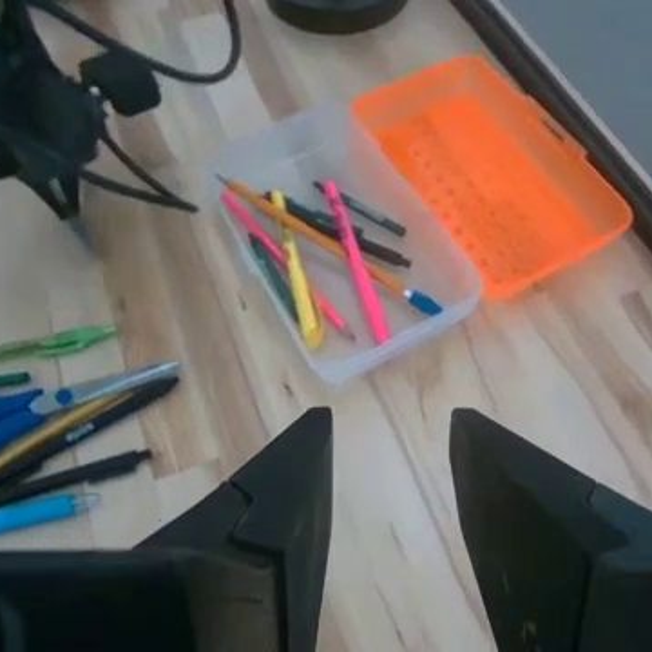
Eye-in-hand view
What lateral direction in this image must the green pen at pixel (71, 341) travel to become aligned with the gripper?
Right
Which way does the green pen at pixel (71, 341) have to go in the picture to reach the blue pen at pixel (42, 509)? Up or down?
Down
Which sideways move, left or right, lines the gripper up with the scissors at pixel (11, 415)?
Left
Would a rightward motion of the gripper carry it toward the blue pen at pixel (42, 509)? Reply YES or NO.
NO
